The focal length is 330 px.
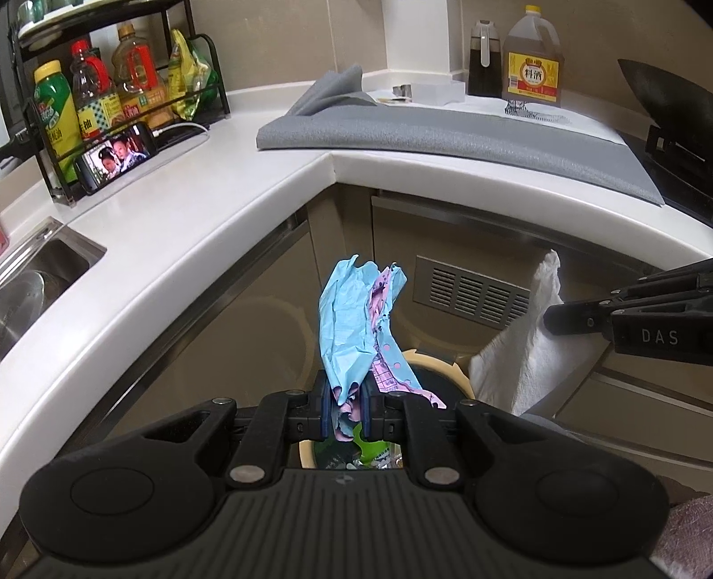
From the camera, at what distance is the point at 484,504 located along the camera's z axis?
0.049 m

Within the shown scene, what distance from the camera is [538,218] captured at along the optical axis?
0.925ft

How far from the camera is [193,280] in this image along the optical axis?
0.824 feet

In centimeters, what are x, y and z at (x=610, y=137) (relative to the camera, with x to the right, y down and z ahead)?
(44.4, -27.1, 37.6)

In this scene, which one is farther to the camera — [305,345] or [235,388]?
[305,345]

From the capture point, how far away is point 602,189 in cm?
26.4

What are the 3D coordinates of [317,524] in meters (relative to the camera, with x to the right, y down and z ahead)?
(-0.005, 0.038, 0.047)

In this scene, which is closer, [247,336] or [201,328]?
[201,328]

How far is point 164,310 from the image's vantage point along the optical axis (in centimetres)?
23.1

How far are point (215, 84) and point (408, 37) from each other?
0.448 meters

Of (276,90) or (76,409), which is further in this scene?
(276,90)

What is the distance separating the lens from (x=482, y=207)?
1.016ft

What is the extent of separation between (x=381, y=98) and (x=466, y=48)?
1.130 ft

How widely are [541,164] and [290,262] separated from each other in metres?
0.304

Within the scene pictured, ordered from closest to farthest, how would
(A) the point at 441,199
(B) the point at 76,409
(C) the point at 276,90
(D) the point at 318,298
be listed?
(B) the point at 76,409
(A) the point at 441,199
(D) the point at 318,298
(C) the point at 276,90

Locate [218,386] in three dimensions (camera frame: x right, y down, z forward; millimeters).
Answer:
(-134, 92, 324)

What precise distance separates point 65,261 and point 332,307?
14.65 inches

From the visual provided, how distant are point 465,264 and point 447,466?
14.28 inches

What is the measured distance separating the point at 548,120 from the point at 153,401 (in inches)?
26.77

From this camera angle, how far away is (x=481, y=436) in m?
0.072

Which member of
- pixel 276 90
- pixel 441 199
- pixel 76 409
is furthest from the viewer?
pixel 276 90

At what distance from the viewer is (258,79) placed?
58.8 centimetres

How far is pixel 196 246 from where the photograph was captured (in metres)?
0.249
